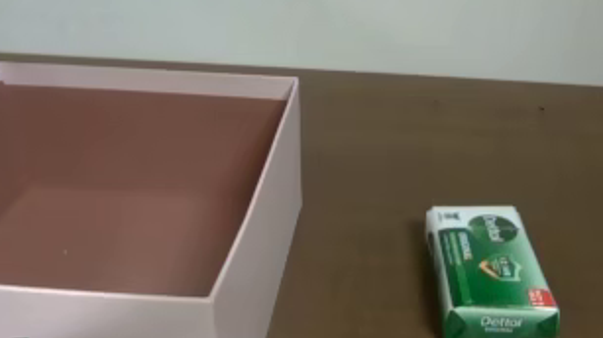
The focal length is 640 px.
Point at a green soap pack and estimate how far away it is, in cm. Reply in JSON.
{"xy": [497, 299], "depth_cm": 31.5}
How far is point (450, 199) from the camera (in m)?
0.440
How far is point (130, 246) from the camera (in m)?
0.388
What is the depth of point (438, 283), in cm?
33.3
